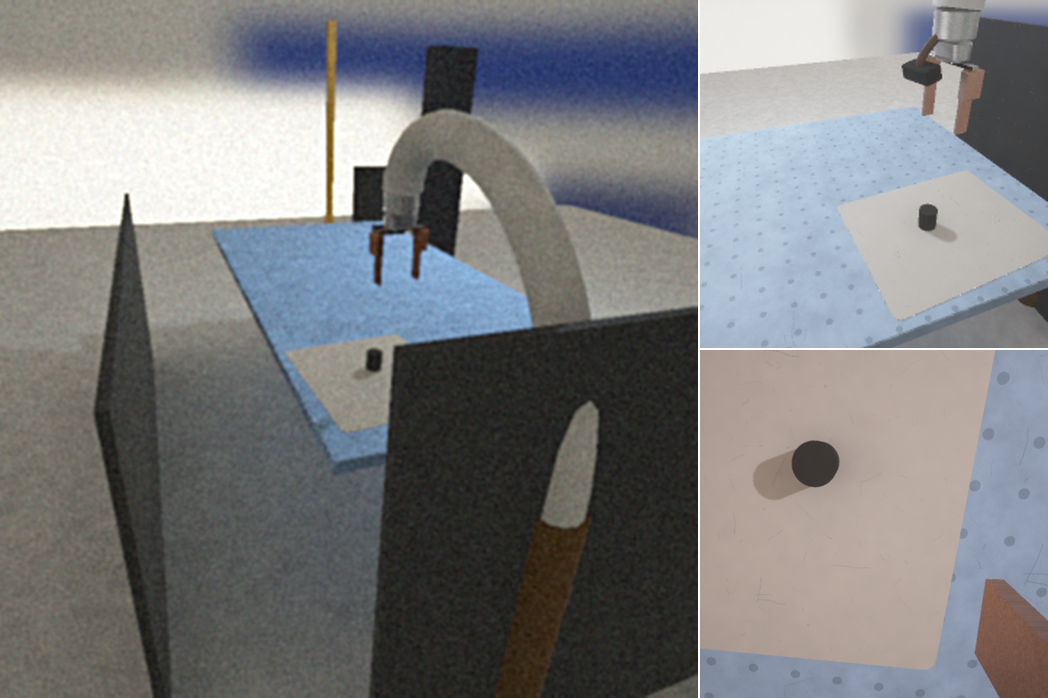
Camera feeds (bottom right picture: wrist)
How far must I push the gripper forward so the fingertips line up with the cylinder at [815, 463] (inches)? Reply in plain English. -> Only counting the approach direction, the cylinder at [815, 463] is forward of the fingertip plane by 6.7 inches.
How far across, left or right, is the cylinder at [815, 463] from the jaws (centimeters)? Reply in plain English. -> The lateral move that lines the hand up with the cylinder at [815, 463] is 2.4 centimeters left.
